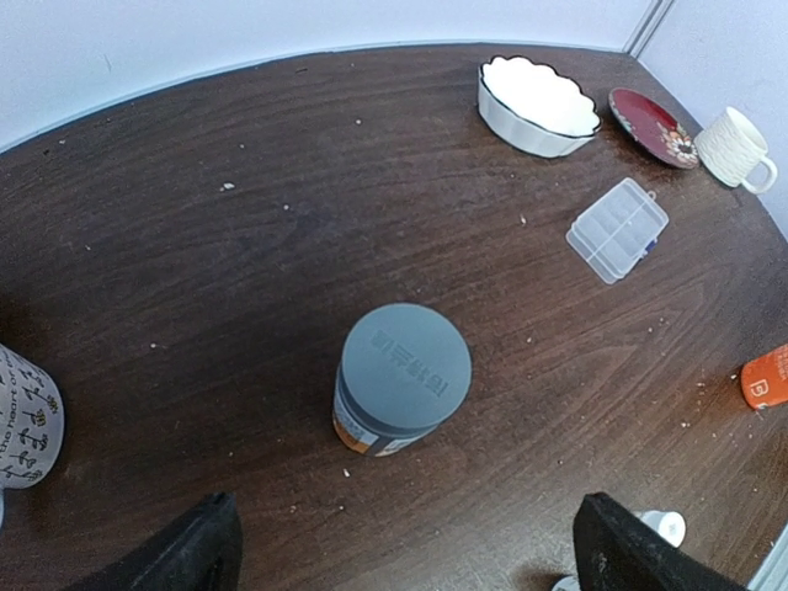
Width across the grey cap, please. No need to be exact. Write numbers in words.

five centimetres

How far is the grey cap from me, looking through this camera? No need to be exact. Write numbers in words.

sixteen centimetres

